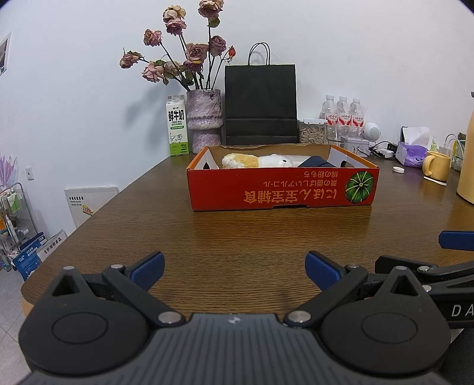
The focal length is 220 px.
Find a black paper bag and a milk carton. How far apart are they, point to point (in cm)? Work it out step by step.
Black paper bag: pixel (261, 104), depth ~ 72.6 cm
Milk carton: pixel (177, 126), depth ~ 78.6 cm
Gap across the image ~ 31.5 cm
Depth gap = 78.6 - 72.6 = 6.0 cm
Straight-line distance = sqrt(gap across the image**2 + depth gap**2) = sqrt(31.5**2 + 6.0**2) = 32.1 cm
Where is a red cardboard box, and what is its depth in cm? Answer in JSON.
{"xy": [281, 189], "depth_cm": 34.2}
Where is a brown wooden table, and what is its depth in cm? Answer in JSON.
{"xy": [237, 237], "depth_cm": 29.4}
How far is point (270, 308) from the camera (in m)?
0.182
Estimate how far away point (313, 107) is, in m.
0.814
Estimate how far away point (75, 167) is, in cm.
98.3
